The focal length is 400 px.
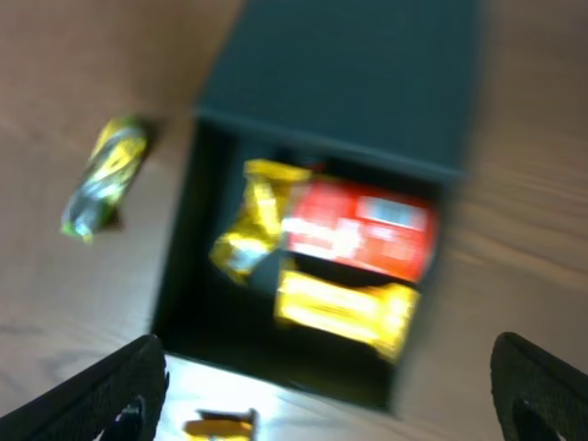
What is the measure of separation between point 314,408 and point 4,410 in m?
0.31

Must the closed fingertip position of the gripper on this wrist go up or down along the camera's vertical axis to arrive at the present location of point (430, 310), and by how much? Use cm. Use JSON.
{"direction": "down", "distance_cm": 4.7}

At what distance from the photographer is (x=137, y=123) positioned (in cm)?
38.1

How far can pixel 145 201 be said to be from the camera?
385mm

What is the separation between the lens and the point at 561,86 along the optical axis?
32.4 cm

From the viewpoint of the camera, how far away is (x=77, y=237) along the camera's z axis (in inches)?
15.61

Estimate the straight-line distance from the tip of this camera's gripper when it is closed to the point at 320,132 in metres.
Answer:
0.21

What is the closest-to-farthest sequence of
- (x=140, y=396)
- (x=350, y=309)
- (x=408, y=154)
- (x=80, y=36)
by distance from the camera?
(x=140, y=396) → (x=408, y=154) → (x=350, y=309) → (x=80, y=36)

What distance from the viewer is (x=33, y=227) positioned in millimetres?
403

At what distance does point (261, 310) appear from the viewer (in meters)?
0.37

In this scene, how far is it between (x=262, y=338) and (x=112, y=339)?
0.15 metres

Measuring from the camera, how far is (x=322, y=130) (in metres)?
0.28

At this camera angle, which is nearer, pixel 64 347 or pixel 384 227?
pixel 384 227

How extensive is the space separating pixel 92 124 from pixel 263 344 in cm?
26.3

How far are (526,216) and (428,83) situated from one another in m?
0.15

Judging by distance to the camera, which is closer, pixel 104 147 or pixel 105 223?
pixel 104 147

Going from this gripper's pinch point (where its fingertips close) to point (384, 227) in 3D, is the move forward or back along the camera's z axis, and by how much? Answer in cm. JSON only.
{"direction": "forward", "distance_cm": 18.9}

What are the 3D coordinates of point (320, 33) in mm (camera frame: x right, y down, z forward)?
(22, -149, 315)

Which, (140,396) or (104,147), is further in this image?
(104,147)

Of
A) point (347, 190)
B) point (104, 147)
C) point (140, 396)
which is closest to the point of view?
point (140, 396)

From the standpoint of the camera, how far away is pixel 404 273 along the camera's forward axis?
29.4cm

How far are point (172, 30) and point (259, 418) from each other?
372mm

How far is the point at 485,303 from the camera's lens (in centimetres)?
34.3

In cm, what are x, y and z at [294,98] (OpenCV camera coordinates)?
(0.1, -8.9, 29.1)

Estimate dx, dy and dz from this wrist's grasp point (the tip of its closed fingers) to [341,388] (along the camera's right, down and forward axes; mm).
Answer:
(30, 96, 210)

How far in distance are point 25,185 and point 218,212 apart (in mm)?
196

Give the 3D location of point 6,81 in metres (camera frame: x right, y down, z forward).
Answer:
(-0.275, -0.134, 0.400)
